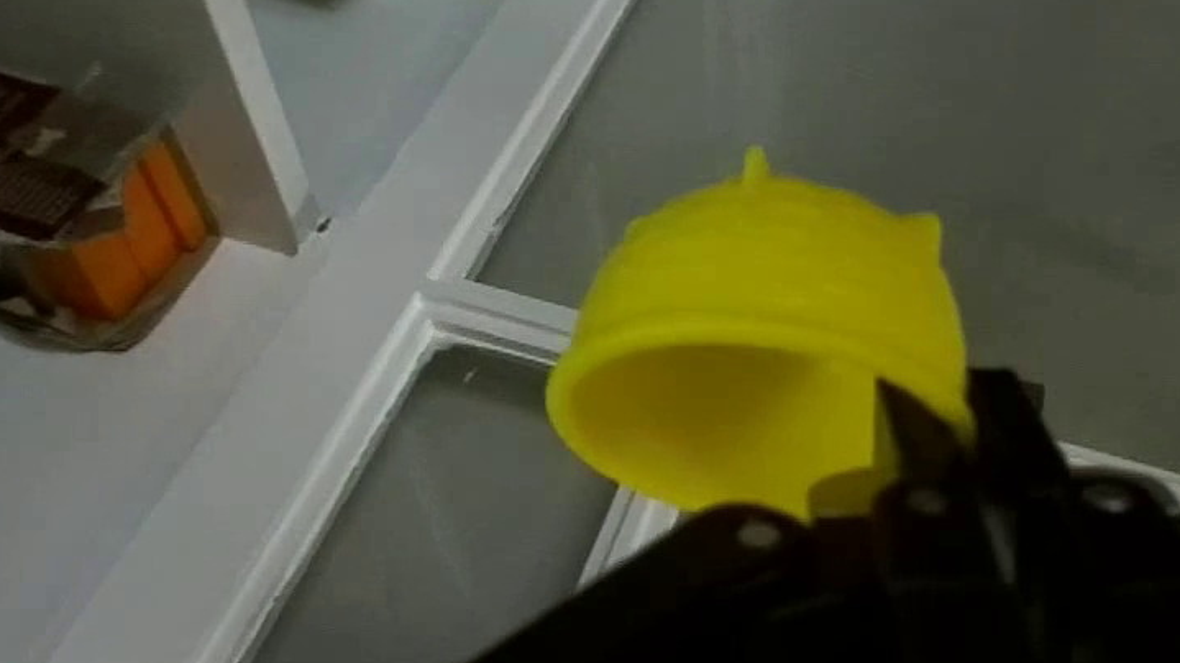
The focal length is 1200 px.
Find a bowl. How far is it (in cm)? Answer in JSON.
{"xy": [768, 266], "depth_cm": 14.3}
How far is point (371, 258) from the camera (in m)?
0.56
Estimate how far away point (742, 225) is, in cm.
14.9
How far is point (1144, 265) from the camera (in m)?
0.63
